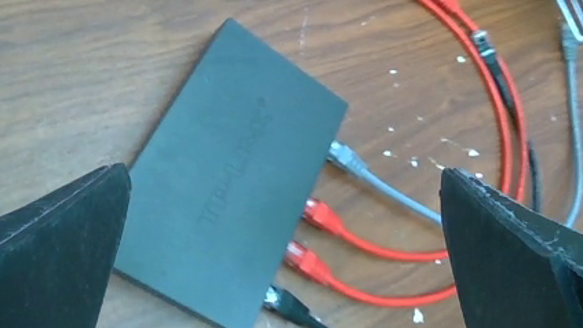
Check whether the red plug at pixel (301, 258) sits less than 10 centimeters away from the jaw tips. no
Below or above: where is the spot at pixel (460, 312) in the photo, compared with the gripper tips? below
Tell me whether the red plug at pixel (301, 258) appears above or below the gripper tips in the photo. below
